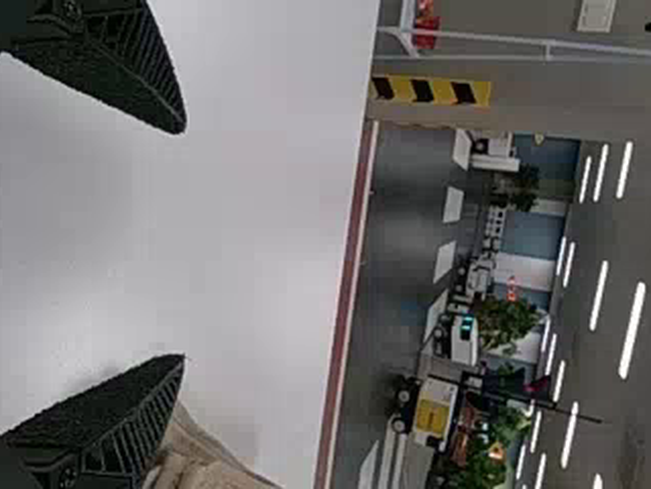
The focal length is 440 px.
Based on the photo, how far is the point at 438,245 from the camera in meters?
6.406

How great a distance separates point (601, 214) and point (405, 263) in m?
6.233

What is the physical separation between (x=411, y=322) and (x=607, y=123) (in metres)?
3.943

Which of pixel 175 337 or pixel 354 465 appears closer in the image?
pixel 175 337

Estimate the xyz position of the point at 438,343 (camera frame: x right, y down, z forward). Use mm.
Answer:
(1932, 1682, 7380)

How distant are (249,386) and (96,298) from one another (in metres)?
0.183

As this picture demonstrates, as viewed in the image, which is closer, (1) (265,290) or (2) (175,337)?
(2) (175,337)

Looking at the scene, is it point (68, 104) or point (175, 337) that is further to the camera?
point (175, 337)

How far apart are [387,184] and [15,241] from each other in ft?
11.599

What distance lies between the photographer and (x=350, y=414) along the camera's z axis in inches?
148.33

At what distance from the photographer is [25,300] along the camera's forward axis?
0.201 meters

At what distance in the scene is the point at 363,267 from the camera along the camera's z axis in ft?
11.218

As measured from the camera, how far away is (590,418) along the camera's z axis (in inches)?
247.26

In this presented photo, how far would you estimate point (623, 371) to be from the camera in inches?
210.83

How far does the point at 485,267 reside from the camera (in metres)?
9.317

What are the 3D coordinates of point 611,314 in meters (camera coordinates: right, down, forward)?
(4.549, 1.121, 6.632)

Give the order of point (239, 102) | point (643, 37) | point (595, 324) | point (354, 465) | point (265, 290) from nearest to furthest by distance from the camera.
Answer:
point (239, 102)
point (265, 290)
point (643, 37)
point (354, 465)
point (595, 324)

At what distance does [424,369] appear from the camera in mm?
6513

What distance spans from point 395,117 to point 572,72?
104.1 cm

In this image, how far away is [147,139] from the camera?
243 mm

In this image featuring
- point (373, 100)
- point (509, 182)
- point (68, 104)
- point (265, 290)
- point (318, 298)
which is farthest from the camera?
point (509, 182)

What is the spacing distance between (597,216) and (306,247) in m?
10.380

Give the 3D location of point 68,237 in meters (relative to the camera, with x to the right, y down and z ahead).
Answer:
(-0.119, -0.003, 0.214)
